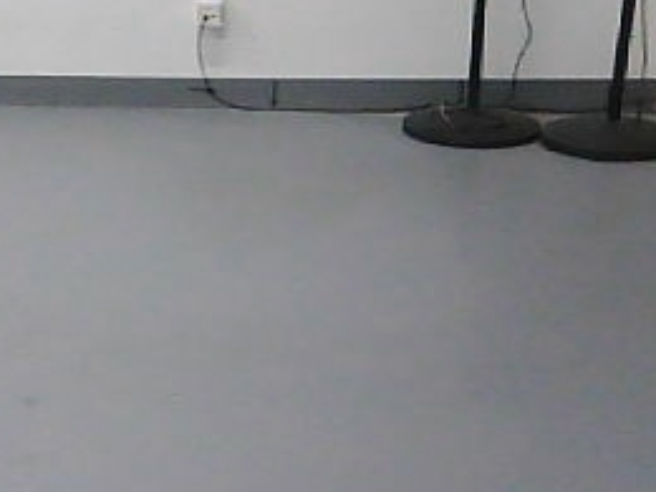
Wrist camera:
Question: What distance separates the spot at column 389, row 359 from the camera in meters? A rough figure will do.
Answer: 2.2

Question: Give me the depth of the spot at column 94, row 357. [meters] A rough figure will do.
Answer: 2.2

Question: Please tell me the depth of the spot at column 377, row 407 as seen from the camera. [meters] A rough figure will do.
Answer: 2.1

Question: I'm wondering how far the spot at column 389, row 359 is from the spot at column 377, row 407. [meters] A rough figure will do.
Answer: 0.2

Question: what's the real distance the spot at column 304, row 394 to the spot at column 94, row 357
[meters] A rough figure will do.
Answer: 0.4

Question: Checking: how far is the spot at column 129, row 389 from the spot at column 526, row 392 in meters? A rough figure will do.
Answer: 0.7

